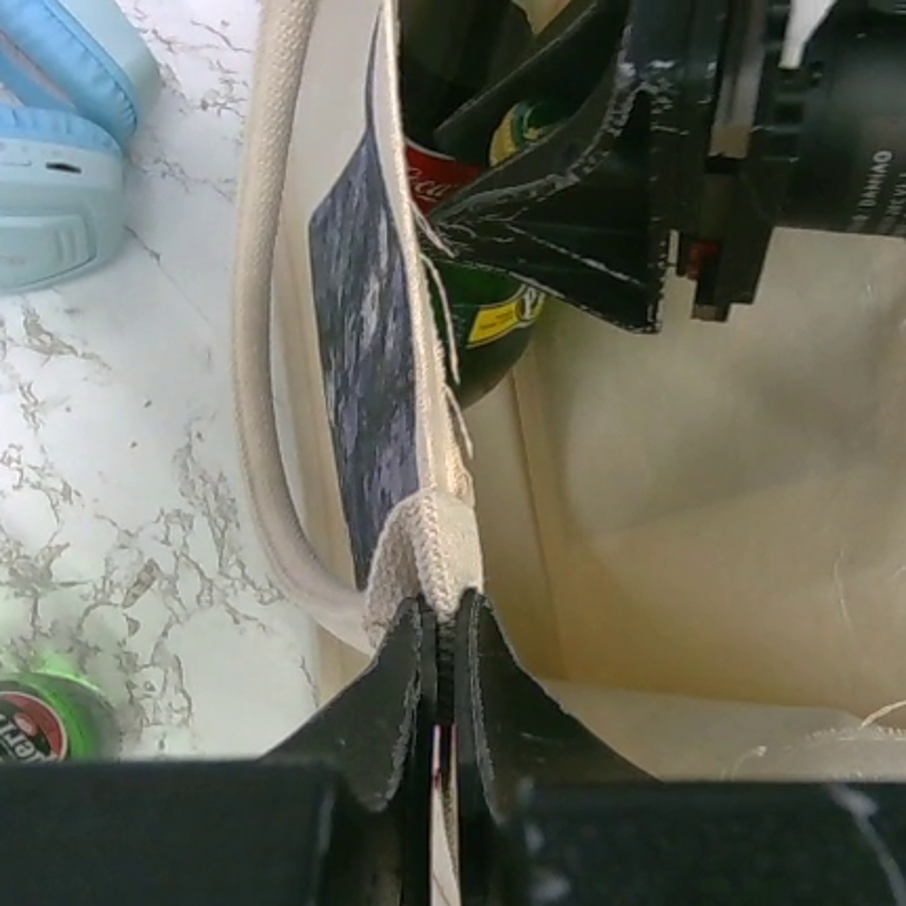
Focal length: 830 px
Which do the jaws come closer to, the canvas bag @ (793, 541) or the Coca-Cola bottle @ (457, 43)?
canvas bag
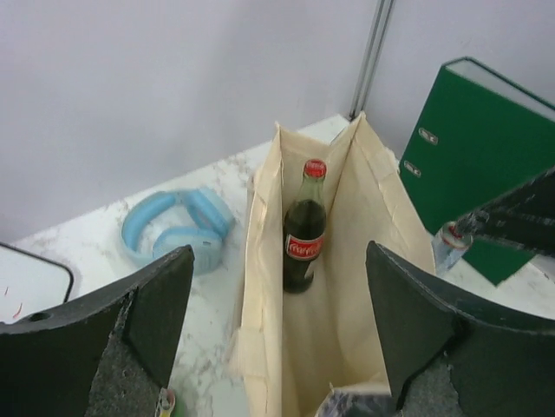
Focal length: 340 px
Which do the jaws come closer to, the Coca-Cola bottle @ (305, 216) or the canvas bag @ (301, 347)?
Coca-Cola bottle
